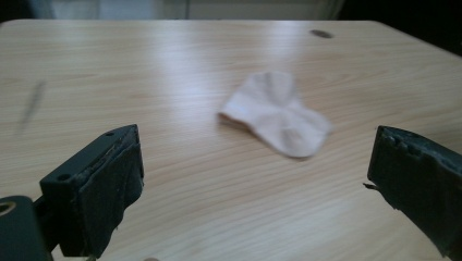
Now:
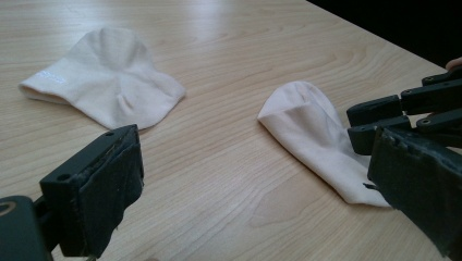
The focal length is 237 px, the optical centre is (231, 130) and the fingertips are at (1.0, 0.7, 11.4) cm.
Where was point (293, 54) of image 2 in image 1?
[418, 98]
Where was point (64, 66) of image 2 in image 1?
[242, 100]
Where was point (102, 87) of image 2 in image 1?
[271, 119]
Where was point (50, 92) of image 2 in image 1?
[238, 120]
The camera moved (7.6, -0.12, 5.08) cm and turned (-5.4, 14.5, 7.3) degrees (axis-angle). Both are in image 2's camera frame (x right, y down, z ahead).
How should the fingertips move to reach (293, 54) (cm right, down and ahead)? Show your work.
Same point in image 1: (418, 98)
Lens distortion: small
Corrected for the turn = (418, 98) rotated by (5.4, -14.5, -7.3) degrees = (332, 64)
Shift in x = 332 − 293 = 39 px
Pixels from centre = 332 − 231 = 101 px
Depth = (focal length × move right − pixels from centre × move ahead) ÷ shift = (237 × 7.6 − 101 × 5.08) ÷ 39 = (1801.2 − 513.08) ÷ 39 = 1288.12 ÷ 39 = 33.0 cm
Right of the camera = (x − centre x) × depth ÷ focal length = (293 − 231) × 33.0 ÷ 237 = 8.6 cm
Down from the camera = (y − centre y) × depth ÷ focal length = (54 − 130) × 33.0 ÷ 237 = -10.6 cm
Offset = (right, down, depth) − fingertips = (8.6, -10.6, 33.0) − (1.0, 0.7, 11.4) = (7.6, -11.3, 21.6) cm
Between the fingers? no
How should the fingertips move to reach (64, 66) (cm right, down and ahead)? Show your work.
Same point in image 1: (242, 100)
Lens distortion: small
Corrected for the turn = (242, 100) rotated by (5.4, -14.5, -7.3) degrees = (176, 79)
Shift in x = 176 − 64 = 112 px
Pixels from centre = 176 − 231 = -55 px
Depth = (focal length × move right − pixels from centre × move ahead) ÷ shift = (237 × 7.6 − (-55) × 5.08) ÷ 112 = (1801.2 − (-279.4)) ÷ 112 = 2080.6 ÷ 112 = 18.6 cm
Right of the camera = (x − centre x) × depth ÷ focal length = (64 − 231) × 18.6 ÷ 237 = -13.1 cm
Down from the camera = (y − centre y) × depth ÷ focal length = (66 − 130) × 18.6 ÷ 237 = -5.0 cm
Offset = (right, down, depth) − fingertips = (-13.1, -5.0, 18.6) − (1.0, 0.7, 11.4) = (-14.1, -5.7, 7.2) cm
Between the fingers? no
